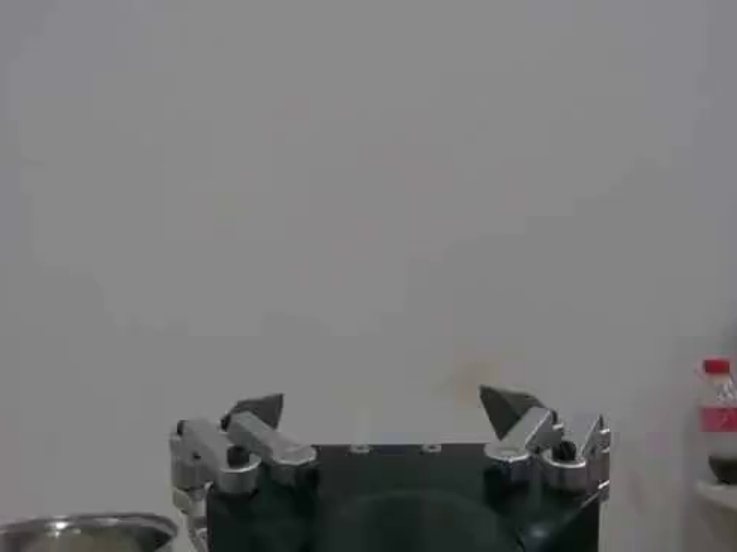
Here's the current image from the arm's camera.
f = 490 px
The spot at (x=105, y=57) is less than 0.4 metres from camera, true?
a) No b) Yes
a
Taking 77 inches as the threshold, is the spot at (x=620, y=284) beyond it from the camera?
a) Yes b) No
b
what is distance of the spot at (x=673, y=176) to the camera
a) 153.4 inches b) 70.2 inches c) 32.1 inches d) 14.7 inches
c
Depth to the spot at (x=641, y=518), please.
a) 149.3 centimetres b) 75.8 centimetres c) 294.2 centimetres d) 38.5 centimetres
b
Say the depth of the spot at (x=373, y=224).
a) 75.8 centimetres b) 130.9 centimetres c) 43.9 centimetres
a
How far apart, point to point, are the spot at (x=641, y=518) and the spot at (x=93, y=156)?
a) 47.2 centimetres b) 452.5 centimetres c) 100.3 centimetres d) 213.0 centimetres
c
